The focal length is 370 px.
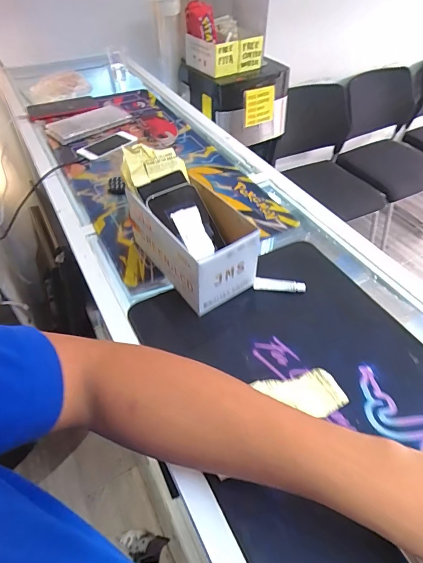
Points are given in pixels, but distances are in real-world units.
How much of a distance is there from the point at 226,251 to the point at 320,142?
6.070 ft

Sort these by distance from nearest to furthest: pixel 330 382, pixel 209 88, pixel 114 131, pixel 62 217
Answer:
pixel 330 382, pixel 62 217, pixel 114 131, pixel 209 88

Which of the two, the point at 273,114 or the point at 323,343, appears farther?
the point at 273,114

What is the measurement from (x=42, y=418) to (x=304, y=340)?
11.69 inches

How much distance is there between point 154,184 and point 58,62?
3.620ft

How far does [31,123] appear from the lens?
862 millimetres

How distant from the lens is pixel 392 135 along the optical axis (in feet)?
7.434

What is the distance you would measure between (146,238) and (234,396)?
0.955 ft

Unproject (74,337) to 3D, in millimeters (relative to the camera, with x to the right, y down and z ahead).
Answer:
(-110, 45, 297)

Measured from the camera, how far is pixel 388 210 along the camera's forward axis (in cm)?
189.7

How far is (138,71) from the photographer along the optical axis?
3.467 ft

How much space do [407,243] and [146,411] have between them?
245.0 cm

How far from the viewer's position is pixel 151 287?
1.599ft

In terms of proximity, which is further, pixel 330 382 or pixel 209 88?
pixel 209 88

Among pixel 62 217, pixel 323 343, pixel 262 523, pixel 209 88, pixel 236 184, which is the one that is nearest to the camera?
pixel 262 523

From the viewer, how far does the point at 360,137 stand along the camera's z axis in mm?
2150

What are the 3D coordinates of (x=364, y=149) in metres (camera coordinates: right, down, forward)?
(0.931, -0.802, 2.247)

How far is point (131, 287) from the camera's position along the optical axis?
19.48 inches

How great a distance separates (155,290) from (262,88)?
1.031 meters

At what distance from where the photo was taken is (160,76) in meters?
1.236

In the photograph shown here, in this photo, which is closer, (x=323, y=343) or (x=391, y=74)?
(x=323, y=343)

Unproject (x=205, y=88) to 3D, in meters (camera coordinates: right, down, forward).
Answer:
(-0.019, -0.618, 1.183)

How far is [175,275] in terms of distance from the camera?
1.555 ft
